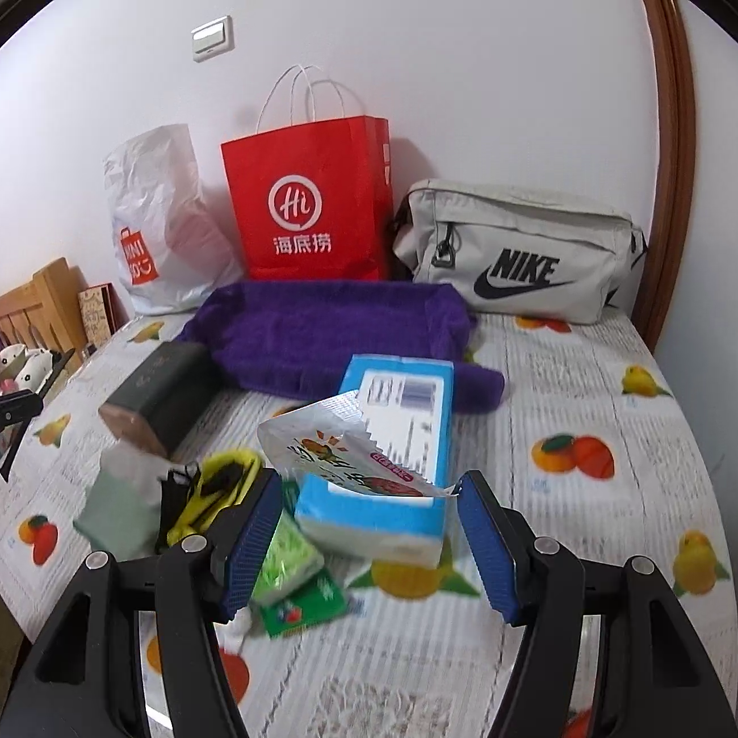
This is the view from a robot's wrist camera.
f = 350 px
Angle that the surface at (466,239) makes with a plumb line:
20 deg
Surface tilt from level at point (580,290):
87 deg
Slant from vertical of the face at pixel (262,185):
1 deg
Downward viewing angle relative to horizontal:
37 deg
